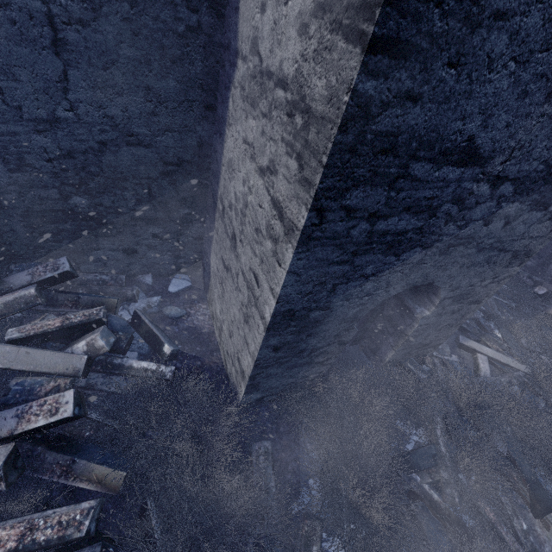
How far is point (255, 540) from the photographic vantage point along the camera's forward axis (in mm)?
2234

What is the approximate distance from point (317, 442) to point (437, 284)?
7.00ft

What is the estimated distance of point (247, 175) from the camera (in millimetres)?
2484

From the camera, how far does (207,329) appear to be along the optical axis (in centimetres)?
412

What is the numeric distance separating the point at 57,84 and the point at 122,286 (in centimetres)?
249

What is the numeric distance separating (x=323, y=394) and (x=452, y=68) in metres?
3.37

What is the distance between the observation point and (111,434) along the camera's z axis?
2.67 m

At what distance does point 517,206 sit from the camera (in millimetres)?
2455

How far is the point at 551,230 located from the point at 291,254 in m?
3.22

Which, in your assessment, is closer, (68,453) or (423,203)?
(423,203)

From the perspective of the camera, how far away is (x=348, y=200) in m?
1.68

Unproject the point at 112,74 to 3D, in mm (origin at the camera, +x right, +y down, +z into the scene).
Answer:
(-1648, -2031, 2783)

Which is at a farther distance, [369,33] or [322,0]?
[322,0]

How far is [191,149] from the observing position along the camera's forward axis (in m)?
3.50

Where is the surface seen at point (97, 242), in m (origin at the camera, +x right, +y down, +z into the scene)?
(-2.51, -0.47, 3.89)

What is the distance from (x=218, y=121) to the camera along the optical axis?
3.23m

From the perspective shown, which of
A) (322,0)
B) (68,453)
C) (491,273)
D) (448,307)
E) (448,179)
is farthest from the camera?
(448,307)

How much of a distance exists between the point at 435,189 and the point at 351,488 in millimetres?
3074

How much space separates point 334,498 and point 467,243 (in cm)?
268

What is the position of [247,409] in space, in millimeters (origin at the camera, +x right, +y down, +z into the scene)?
(-354, 1631, 3379)

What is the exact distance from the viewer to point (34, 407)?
2.36 metres

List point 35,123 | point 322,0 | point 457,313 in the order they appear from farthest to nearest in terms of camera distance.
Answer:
point 457,313, point 35,123, point 322,0
